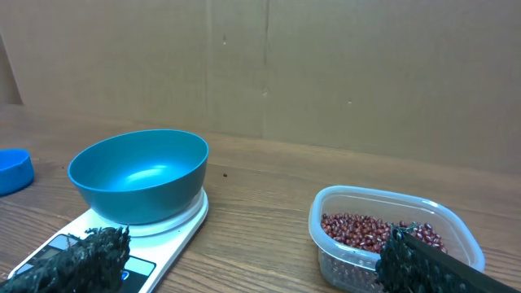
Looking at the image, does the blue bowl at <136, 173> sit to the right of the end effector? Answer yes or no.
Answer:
no
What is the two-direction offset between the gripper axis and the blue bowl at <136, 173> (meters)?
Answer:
0.186 meters to the left and 0.133 meters down
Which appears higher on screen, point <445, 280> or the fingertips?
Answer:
the fingertips
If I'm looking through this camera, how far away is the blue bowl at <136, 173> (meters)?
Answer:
roughly 0.398 meters
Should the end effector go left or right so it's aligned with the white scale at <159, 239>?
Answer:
left
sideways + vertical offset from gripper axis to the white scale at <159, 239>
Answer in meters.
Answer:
0.118 meters to the left and 0.160 meters down
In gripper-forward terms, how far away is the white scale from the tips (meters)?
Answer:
roughly 0.164 meters
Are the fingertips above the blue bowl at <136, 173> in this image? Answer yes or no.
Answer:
no
